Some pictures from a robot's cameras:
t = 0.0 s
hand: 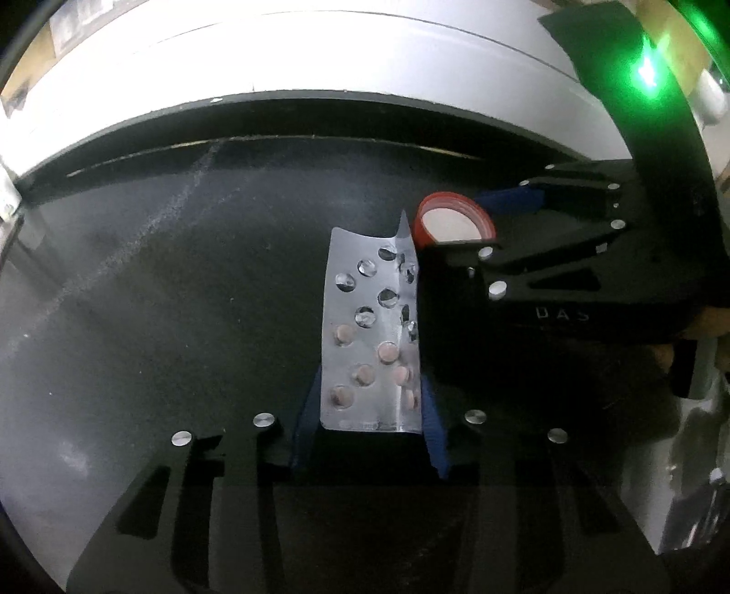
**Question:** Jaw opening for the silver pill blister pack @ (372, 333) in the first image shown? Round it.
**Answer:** approx. 0.04 m

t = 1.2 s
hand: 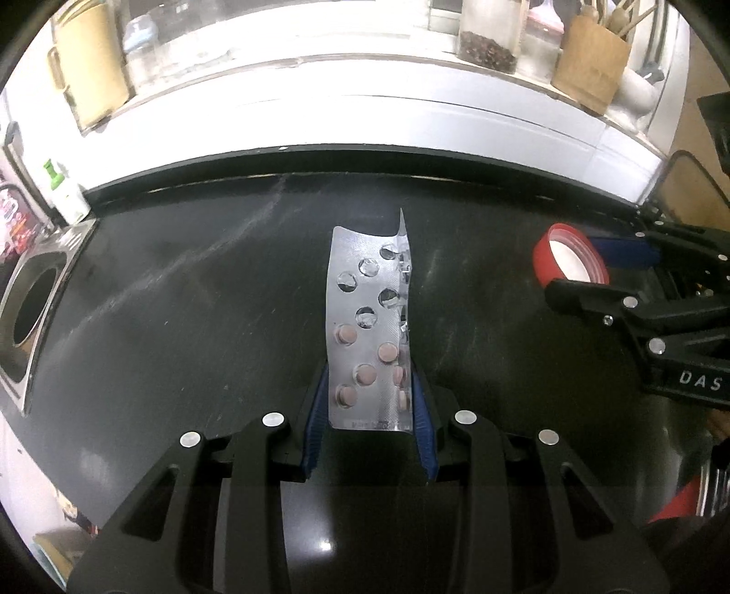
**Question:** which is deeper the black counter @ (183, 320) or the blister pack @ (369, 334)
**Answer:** the black counter

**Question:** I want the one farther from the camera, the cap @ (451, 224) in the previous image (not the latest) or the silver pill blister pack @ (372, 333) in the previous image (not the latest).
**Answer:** the cap

